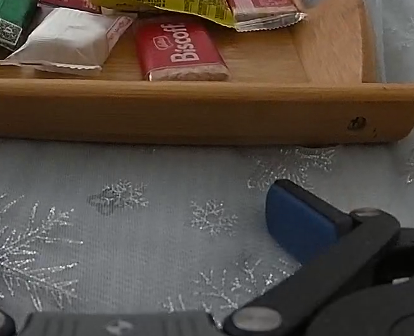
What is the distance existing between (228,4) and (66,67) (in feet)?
0.33

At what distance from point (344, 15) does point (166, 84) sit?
10.0 centimetres

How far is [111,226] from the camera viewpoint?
0.493ft

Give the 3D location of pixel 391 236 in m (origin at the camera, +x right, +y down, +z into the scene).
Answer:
(0.036, 0.015, 0.088)

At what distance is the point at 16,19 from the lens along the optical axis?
0.22 meters

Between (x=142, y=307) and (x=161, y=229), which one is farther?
(x=161, y=229)

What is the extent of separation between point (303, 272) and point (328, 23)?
0.556ft

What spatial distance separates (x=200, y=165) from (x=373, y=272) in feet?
0.32

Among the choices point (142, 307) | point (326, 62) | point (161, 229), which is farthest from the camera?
point (326, 62)

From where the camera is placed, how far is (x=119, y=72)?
0.661 feet

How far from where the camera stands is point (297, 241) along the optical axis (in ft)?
0.40

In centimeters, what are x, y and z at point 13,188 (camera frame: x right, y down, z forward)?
(-6.8, 0.9, 15.9)

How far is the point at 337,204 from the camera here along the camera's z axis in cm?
16.1

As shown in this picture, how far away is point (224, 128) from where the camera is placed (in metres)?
0.17

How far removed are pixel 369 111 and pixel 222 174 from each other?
0.198 feet

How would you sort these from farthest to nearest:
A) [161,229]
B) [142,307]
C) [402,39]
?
[402,39]
[161,229]
[142,307]

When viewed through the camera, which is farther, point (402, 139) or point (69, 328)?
point (402, 139)

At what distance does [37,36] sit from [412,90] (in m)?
0.16

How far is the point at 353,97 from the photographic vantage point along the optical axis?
0.553 ft

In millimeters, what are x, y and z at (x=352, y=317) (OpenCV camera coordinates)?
(21, 22, 63)

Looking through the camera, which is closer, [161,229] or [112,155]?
[161,229]

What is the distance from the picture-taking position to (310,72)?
20.9cm

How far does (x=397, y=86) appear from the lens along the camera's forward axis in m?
0.17
